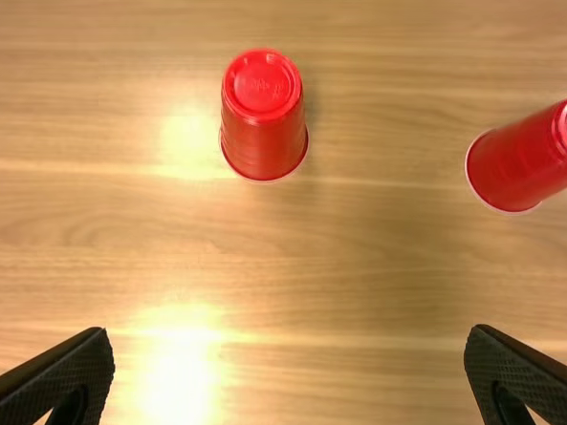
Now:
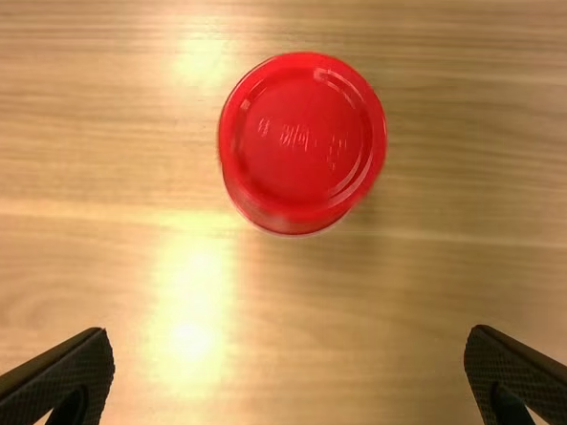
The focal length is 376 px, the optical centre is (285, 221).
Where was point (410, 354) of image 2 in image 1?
[345, 258]
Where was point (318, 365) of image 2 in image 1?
[283, 267]
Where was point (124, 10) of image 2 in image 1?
[162, 57]
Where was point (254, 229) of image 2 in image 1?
[239, 178]
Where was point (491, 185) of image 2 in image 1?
[385, 150]
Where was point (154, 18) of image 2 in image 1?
[179, 60]
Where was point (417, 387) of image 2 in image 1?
[351, 281]
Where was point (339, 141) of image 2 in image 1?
[279, 87]
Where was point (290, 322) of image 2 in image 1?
[263, 238]
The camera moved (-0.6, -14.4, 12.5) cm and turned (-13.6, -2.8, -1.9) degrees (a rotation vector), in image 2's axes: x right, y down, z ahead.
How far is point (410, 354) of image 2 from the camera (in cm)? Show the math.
In image 1: (345, 258)
Lens distortion: small
With the camera's turn undone = (345, 258) rotated by (13.6, 2.8, 1.9) degrees = (365, 171)
Disparity in y = 171 - 354 = -183 px
Pixels from centre = 171 - 221 = -50 px
Depth = (focal length * move down - pixels from centre * move ahead) / disparity = (376 * (-14.4) - (-50) * 12.5) / (-183) = (-5414.4 - (-625)) / (-183) = -4789.4 / (-183) = 26.2 cm
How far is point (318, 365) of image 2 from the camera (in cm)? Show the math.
In image 1: (283, 267)
Lens distortion: small
With the camera's turn undone = (283, 267) rotated by (13.6, 2.8, 1.9) degrees = (301, 178)
Disparity in y = 178 - 365 = -187 px
Pixels from centre = 178 - 221 = -43 px
Depth = (focal length * move down - pixels from centre * move ahead) / disparity = (376 * (-14.4) - (-43) * 12.5) / (-187) = (-5414.4 - (-537.5)) / (-187) = -4876.9 / (-187) = 26.1 cm
